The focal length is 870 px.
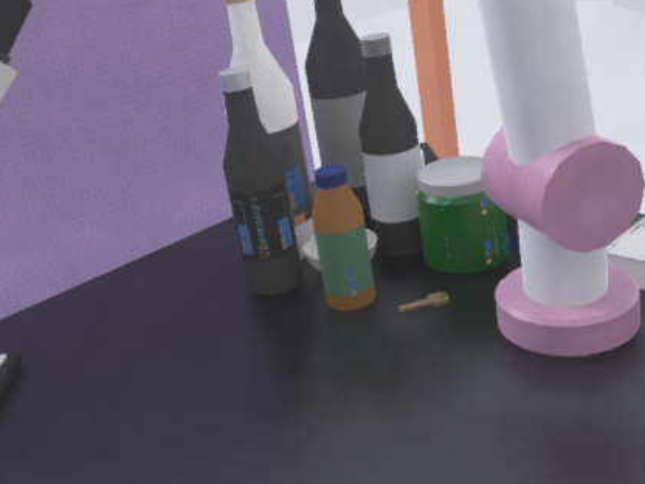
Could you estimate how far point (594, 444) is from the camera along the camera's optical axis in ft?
2.028

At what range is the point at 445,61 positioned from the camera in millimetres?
2765

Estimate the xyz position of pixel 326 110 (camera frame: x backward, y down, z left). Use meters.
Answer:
(-0.993, -0.151, -0.004)

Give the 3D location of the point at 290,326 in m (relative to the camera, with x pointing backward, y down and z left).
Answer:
(-0.832, 0.081, 0.031)

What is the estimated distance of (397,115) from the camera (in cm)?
87.5

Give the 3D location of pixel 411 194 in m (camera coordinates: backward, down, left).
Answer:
(-0.906, -0.049, -0.092)

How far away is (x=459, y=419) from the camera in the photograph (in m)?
0.665

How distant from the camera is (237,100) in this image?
828mm

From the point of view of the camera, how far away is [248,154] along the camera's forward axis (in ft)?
2.756

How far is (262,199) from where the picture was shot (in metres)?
0.855

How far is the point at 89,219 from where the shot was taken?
1.160m

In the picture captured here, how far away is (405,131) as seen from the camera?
87.9cm
